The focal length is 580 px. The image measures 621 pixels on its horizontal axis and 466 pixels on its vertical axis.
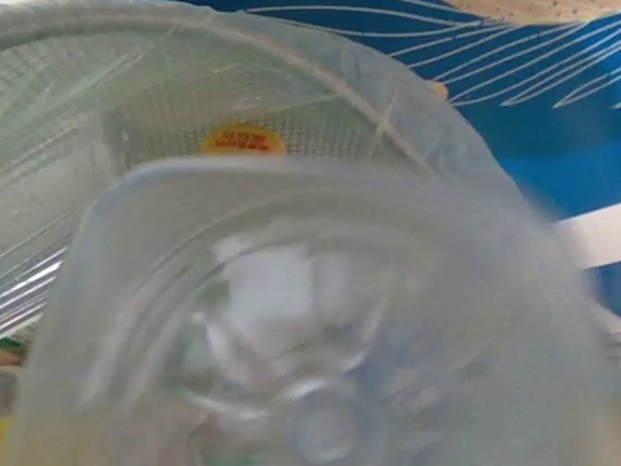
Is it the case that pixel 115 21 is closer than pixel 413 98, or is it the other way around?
pixel 115 21

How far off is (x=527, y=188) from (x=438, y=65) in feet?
0.569

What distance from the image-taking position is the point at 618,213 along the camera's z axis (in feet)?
1.642

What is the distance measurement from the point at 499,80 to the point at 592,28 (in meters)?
0.062

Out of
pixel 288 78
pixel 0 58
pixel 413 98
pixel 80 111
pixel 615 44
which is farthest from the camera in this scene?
pixel 615 44

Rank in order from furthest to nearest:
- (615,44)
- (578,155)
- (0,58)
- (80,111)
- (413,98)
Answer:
(578,155), (615,44), (413,98), (80,111), (0,58)

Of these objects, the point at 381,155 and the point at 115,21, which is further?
the point at 381,155

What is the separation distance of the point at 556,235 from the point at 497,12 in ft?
0.995

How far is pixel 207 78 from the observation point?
0.597 feet

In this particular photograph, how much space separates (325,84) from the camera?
0.196 metres

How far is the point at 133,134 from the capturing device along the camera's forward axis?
18.8 centimetres

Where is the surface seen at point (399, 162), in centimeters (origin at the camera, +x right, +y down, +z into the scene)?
(3.4, -2.7, 22.1)

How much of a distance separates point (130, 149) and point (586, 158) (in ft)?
1.172

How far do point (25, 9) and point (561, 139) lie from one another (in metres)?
0.370

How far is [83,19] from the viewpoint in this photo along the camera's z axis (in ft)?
0.460

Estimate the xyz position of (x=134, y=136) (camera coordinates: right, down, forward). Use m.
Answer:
(-0.056, -0.031, 0.188)

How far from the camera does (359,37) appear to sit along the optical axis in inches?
13.06

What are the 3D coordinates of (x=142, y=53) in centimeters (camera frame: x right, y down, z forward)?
(-4.7, -5.0, 16.1)

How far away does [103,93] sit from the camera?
166 mm

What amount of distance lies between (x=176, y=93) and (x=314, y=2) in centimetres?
15.8

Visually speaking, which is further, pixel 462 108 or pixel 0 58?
pixel 462 108

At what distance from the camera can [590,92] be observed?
0.358 metres

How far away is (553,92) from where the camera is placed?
36.1 centimetres
